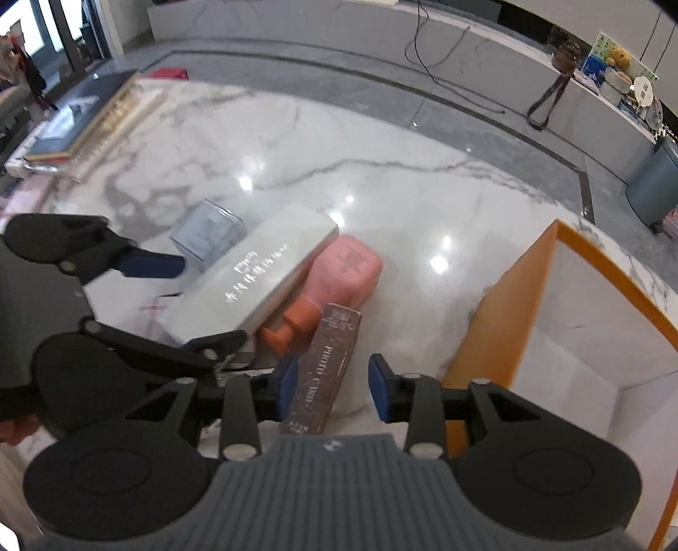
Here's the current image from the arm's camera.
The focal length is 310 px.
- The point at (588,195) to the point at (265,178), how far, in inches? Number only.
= 49.5
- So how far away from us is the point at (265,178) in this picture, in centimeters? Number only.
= 31.7
